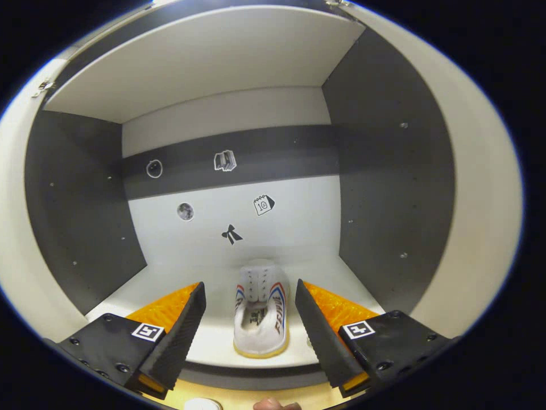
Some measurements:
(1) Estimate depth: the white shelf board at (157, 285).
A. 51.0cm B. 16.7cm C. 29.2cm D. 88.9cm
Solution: C
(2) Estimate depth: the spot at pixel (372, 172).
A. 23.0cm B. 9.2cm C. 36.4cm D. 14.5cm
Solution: A
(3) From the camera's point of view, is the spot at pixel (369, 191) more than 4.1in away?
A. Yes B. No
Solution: A
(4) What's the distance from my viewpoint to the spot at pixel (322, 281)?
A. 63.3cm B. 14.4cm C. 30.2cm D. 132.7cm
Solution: C
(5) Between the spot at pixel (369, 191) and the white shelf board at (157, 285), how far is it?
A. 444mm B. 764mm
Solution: A
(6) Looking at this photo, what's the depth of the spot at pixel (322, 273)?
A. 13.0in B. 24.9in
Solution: A
